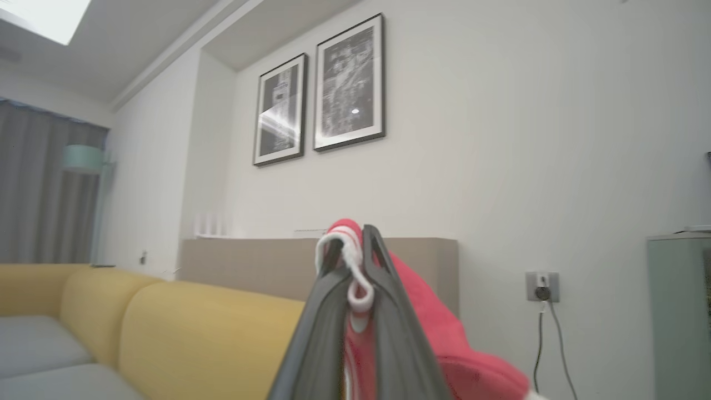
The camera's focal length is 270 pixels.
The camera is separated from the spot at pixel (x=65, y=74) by 7.2 feet.
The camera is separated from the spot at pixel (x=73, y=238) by 7.5 feet.
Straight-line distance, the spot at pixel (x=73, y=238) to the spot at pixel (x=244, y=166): 6.6 feet.
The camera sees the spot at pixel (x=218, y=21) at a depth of 5.2 feet.
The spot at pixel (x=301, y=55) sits 5.0 feet from the camera.
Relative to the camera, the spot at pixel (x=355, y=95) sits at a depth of 4.2 feet.
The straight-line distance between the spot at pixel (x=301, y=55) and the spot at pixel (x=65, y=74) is 7.7 feet.
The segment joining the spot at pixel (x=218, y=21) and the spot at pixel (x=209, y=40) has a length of 0.4 feet.
